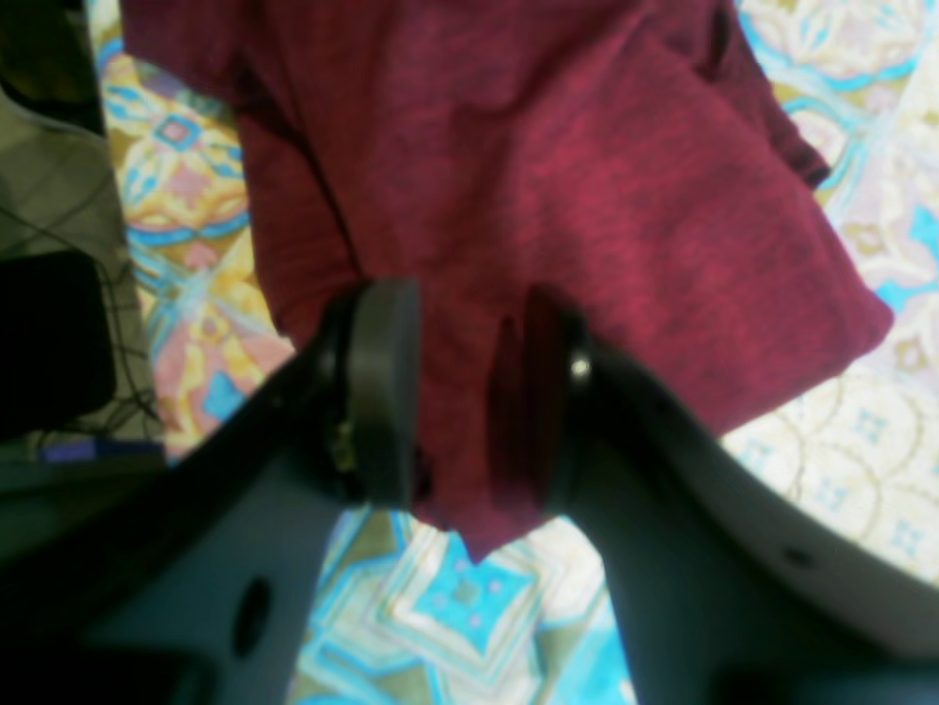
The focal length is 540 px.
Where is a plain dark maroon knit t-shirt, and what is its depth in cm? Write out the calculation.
Pixel: (502, 145)
Endpoints: (268, 302), (746, 42)
Size in pixels = √((746 − 268)² + (302 − 42)²) = 544 px
True size ≈ 19.8 cm
Depth = focal length × true size / size in pixels = 540 × 19.8 / 544 = 19.7 cm
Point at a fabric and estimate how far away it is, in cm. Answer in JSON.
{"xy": [927, 451], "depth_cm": 18.5}
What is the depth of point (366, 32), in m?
0.191
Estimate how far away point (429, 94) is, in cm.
19.1
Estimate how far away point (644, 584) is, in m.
0.077
